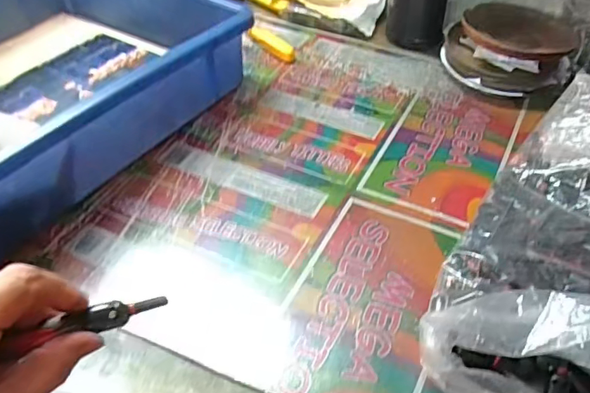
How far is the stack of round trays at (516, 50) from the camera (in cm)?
52.3
